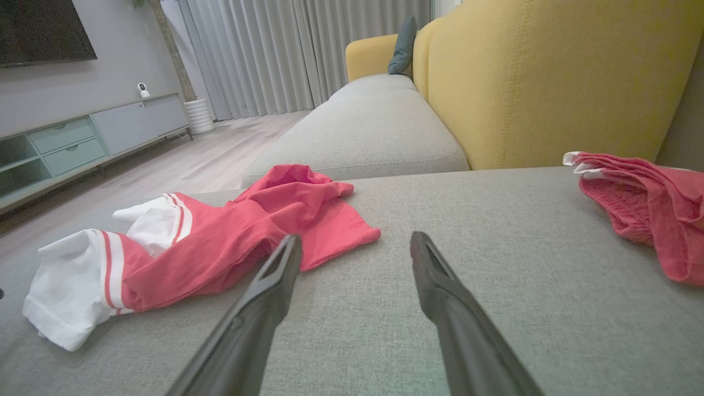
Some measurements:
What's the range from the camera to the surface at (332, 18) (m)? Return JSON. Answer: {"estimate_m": 3.129}
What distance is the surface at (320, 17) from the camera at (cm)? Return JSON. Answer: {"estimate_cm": 313.7}
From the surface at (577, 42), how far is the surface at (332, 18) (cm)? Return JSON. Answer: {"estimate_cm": 349.2}
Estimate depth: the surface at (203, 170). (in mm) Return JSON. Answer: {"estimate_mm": 1902}
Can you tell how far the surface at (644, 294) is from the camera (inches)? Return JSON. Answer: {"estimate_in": 7.0}
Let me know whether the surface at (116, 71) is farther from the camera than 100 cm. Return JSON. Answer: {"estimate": true}
